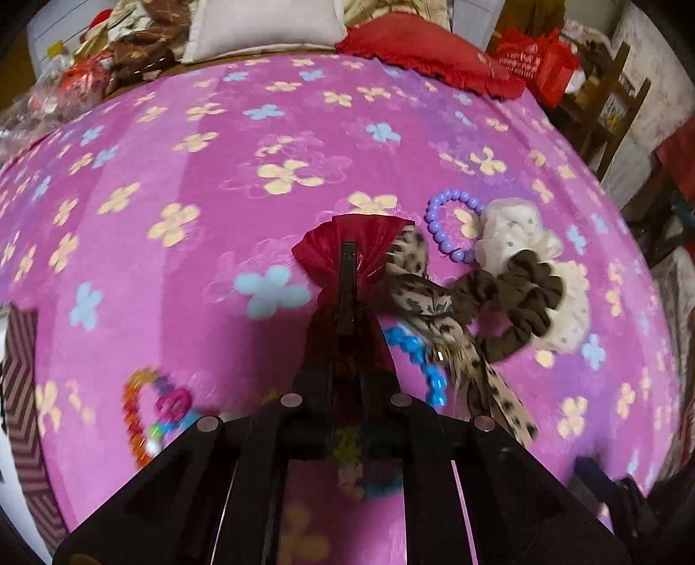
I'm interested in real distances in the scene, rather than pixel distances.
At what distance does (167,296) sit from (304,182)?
0.422ft

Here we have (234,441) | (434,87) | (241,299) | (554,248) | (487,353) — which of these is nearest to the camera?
(234,441)

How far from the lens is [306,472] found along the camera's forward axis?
0.11 m

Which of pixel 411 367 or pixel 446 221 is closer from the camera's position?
pixel 411 367

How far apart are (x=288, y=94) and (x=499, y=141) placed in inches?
11.25

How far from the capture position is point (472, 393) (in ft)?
0.41

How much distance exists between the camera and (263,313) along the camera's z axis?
0.484ft

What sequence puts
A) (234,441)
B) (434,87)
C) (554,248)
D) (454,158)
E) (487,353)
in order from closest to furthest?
(234,441), (487,353), (554,248), (454,158), (434,87)

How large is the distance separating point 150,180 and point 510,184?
1.184 feet

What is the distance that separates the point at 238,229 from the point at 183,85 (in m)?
0.34

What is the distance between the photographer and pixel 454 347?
137 mm

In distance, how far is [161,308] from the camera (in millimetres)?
138

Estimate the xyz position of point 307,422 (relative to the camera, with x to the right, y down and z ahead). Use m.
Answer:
(-0.012, 0.041, 0.071)

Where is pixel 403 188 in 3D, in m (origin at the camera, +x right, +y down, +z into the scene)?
(0.046, -0.077, 0.209)

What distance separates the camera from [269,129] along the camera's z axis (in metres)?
0.23

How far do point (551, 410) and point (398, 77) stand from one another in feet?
1.56

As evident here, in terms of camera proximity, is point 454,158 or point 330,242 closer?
point 330,242

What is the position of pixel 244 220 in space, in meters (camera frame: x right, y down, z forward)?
(-0.071, -0.043, 0.174)

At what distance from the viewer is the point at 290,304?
0.15 metres

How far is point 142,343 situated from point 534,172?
44.1cm

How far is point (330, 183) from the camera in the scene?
0.656 ft

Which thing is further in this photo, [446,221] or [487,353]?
[446,221]

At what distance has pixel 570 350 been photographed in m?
0.15
